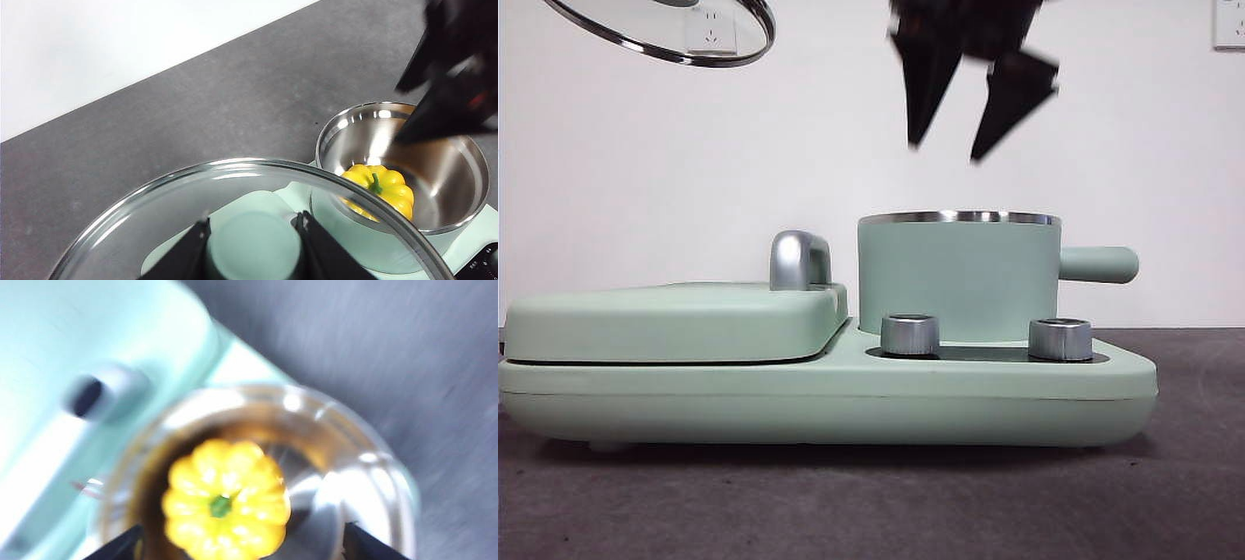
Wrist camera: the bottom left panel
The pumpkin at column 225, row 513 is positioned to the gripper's left.
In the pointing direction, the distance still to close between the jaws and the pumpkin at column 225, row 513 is 7.9 cm.
